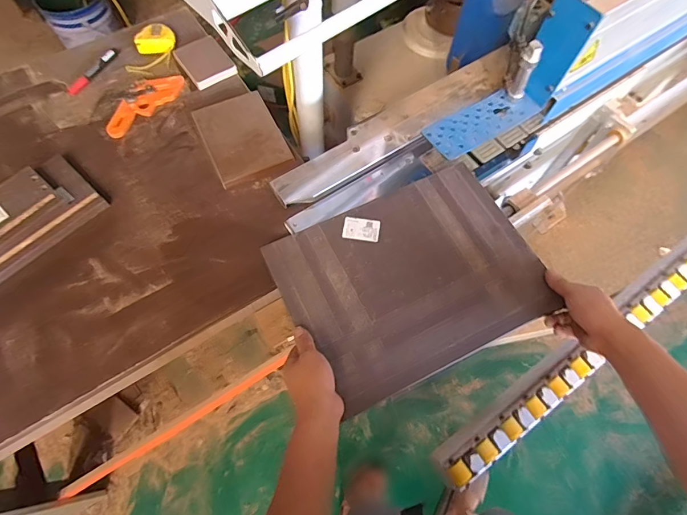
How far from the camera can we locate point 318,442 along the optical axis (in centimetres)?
46.7

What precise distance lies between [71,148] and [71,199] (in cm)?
12.5

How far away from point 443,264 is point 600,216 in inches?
56.63

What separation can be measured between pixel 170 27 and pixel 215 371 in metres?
1.054

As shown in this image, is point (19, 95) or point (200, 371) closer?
point (19, 95)

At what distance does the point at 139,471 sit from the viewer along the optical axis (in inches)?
49.78

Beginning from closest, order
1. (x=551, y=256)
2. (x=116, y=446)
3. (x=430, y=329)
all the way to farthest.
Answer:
(x=430, y=329) < (x=116, y=446) < (x=551, y=256)

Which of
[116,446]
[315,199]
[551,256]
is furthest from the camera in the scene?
[551,256]

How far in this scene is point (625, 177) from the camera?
5.784 feet

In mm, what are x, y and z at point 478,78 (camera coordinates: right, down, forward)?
(278, -370, 819)

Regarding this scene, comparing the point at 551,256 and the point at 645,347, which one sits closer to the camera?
the point at 645,347

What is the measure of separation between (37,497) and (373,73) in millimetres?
1569

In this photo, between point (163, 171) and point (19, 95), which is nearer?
point (163, 171)

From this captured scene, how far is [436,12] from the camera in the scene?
52.88 inches

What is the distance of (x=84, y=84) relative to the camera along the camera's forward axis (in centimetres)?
82.6

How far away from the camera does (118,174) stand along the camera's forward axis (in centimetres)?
73.9

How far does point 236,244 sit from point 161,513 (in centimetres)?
103.4

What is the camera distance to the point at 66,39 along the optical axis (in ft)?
6.005

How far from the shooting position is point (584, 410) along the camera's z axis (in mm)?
1414

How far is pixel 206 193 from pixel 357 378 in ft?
1.406

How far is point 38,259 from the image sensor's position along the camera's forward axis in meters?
0.668

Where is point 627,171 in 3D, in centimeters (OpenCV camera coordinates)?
(127.3, -38.4, 177.3)

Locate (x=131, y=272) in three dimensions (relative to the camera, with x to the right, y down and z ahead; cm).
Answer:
(-35.4, 2.4, 66.0)
